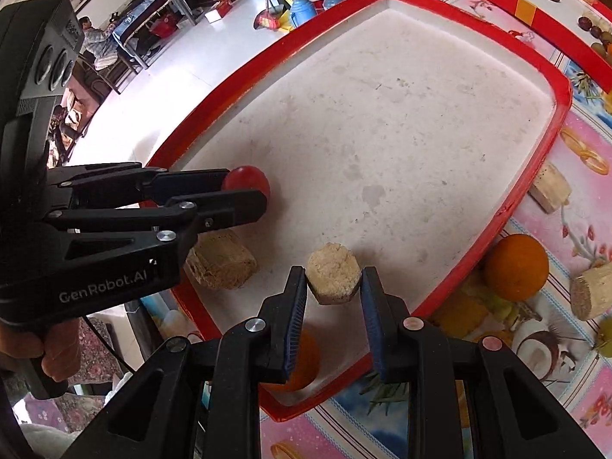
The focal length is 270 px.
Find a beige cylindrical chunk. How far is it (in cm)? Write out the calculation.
Position in the image: (332, 270)
Endpoints: (320, 248), (346, 301)
Apparent size = sqrt((346 - 320)^2 + (301 - 248)^2) = 59 px
Actual size ≈ 2.6 cm
Depth = focal length * actual size / apparent size = 270 * 2.6 / 59 = 11.9 cm
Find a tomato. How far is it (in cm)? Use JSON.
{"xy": [243, 176], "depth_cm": 14.5}
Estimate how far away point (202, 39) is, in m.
2.107
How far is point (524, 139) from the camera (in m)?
0.145
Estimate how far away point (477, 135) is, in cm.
15.3
